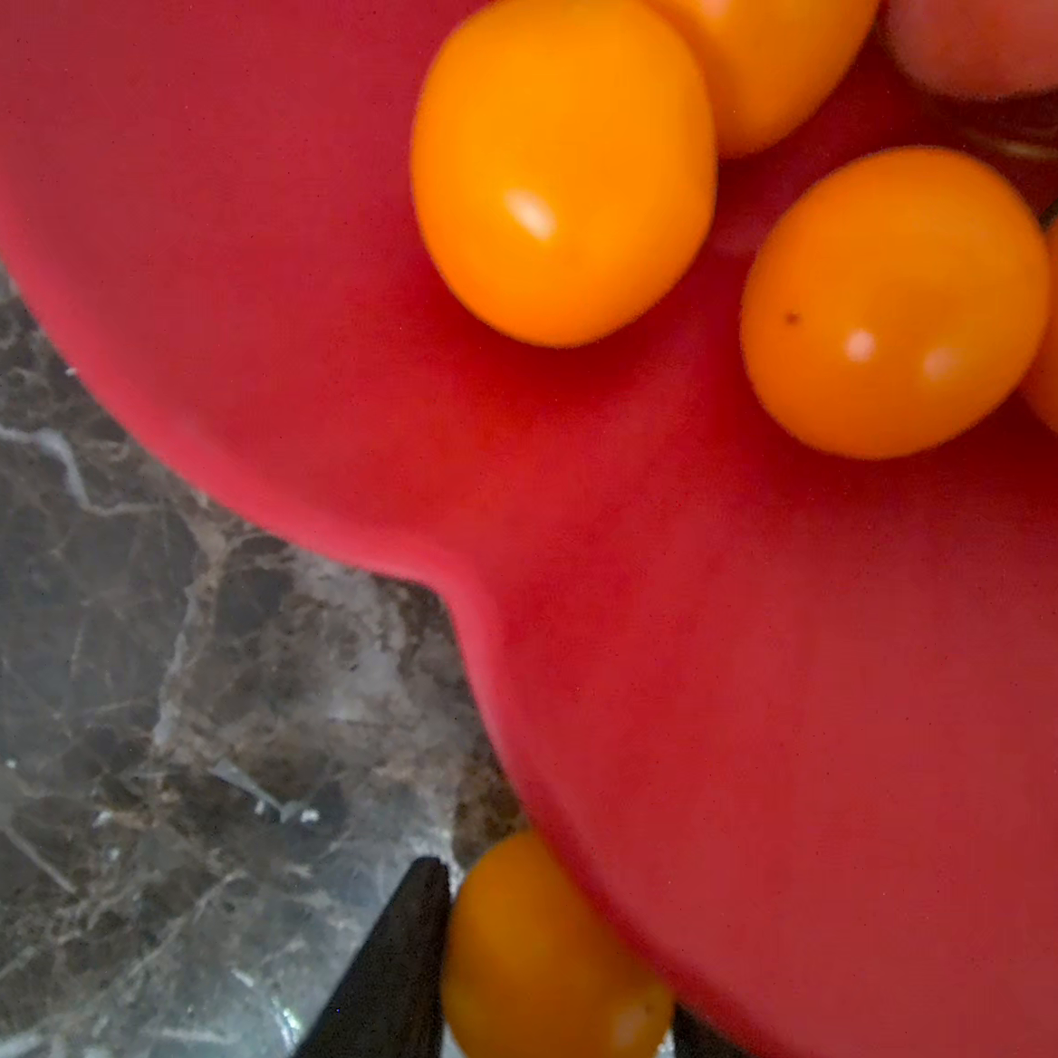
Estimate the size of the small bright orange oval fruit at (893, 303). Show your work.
Real span: about 3.1 cm
Edges: (799, 202), (992, 409)
Span in the image = sqrt((992 - 799)^2 + (409 - 202)^2) = 283 px
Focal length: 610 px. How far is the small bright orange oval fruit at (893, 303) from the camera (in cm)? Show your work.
Distance = focal length * real span / span in the image = 610 * 3.1 / 283 = 6.7 cm
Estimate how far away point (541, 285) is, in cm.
6.4
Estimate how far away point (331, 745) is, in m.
0.11
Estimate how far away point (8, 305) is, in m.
0.11
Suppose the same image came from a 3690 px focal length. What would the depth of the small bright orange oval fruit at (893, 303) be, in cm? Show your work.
Distance = focal length * real span / span in the image = 3690 * 3.1 / 283 = 40.4 cm
